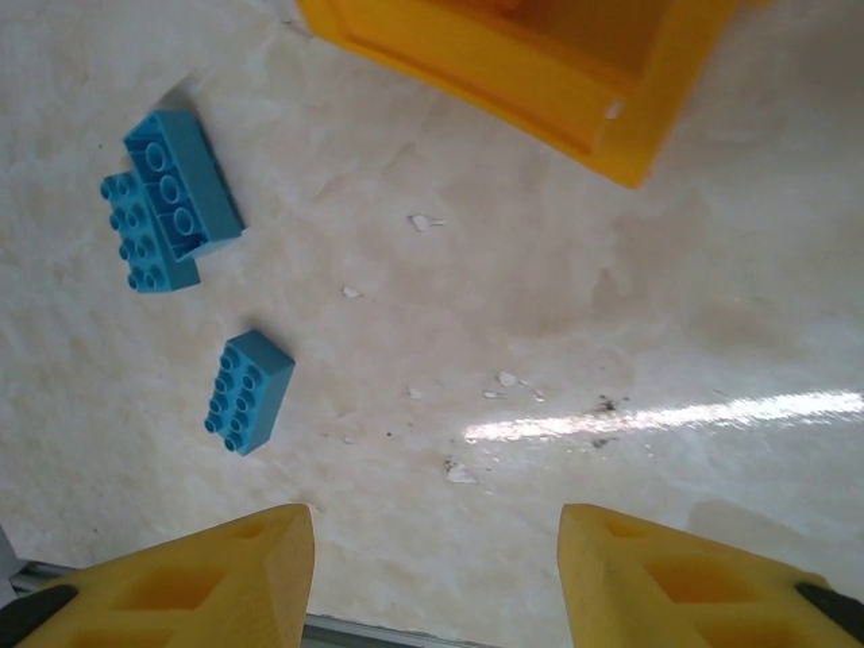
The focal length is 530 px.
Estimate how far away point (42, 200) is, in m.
0.35
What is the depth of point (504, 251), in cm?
20.1
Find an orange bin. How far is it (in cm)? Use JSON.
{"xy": [591, 74], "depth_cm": 13.1}
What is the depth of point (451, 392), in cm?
23.4
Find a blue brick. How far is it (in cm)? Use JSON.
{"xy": [169, 149], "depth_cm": 23.9}
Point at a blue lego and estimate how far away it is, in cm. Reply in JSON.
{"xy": [257, 370], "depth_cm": 26.6}
